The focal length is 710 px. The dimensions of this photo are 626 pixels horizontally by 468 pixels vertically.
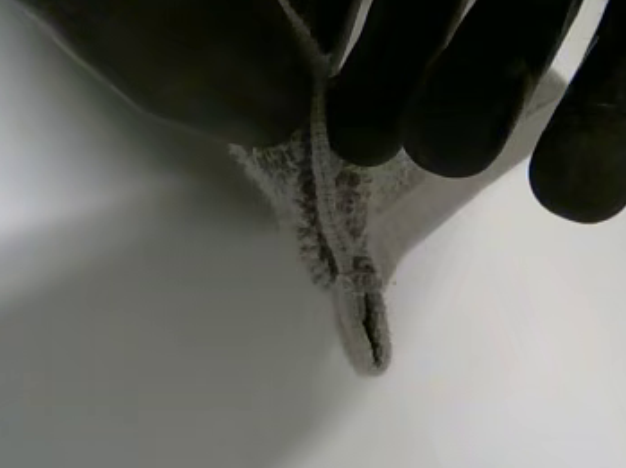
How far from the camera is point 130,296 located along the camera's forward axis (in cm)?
20.5

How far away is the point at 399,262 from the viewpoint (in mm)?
272

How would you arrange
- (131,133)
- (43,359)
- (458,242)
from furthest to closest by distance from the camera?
(458,242) → (131,133) → (43,359)

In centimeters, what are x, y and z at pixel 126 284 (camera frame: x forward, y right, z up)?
(20.6, -5.3, -1.4)

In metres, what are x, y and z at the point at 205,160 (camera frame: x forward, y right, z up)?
(0.244, -0.036, 0.025)

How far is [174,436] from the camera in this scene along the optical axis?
0.192 metres

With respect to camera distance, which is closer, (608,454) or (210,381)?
(210,381)

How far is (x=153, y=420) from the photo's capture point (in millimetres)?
191

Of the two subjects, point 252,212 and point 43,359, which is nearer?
point 43,359

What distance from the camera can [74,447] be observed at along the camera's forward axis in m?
0.177

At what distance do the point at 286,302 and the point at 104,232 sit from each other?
0.061 m

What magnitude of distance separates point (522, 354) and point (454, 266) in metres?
0.046

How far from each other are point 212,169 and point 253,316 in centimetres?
5.4

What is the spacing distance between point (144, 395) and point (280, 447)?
0.139 ft

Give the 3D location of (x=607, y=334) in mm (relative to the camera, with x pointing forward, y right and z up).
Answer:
(332, 142, -49)

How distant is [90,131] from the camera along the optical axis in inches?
8.84

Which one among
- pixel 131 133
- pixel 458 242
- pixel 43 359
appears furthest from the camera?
pixel 458 242

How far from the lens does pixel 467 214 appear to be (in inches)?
12.39

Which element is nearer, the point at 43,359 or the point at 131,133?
the point at 43,359

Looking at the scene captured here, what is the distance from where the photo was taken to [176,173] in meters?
0.234

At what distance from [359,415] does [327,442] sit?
17 mm

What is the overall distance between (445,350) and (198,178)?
0.111 m

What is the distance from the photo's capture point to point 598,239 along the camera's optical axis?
1.233 feet
